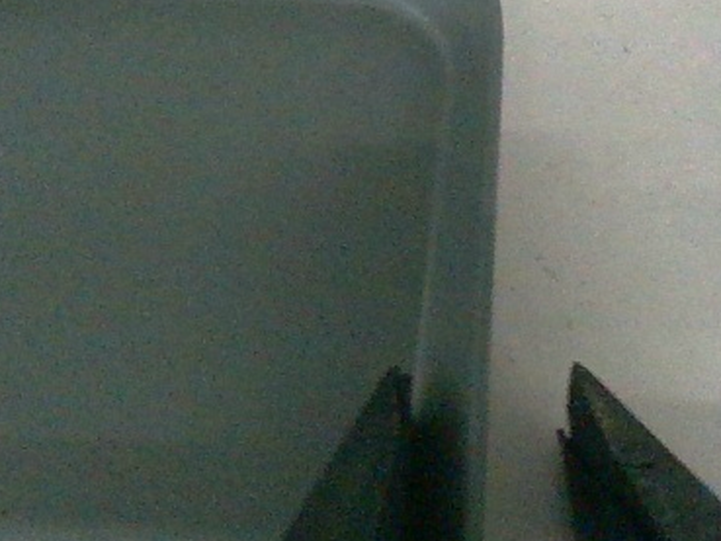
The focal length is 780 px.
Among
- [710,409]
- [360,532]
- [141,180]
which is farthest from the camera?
[141,180]

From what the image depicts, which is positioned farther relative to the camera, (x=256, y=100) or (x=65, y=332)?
(x=256, y=100)

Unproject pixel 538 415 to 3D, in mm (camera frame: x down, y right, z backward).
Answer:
(19, 24, -104)

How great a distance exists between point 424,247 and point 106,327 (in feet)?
0.158

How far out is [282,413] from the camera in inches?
4.21

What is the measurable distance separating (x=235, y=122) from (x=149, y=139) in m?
0.015

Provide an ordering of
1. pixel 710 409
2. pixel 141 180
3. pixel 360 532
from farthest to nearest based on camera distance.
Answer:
pixel 141 180 > pixel 710 409 > pixel 360 532

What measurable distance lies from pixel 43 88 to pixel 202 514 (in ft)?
0.298

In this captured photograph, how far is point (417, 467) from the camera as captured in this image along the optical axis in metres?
0.091

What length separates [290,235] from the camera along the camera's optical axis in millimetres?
122

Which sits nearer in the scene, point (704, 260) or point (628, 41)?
point (704, 260)

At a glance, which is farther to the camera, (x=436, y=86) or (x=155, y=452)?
(x=436, y=86)

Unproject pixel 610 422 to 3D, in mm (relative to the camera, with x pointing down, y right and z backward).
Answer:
(16, 27, -83)

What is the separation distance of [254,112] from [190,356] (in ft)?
0.155

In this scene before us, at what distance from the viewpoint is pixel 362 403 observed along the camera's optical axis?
10.5cm

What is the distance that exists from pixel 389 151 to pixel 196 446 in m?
0.055

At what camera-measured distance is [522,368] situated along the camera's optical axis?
108mm

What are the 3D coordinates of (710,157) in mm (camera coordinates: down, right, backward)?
(-19, 59, -128)

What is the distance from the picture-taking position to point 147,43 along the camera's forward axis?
152 mm

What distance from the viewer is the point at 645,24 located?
14.8cm

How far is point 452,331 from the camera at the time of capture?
0.349 ft

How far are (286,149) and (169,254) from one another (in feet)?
0.087

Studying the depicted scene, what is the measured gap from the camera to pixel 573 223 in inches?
4.77
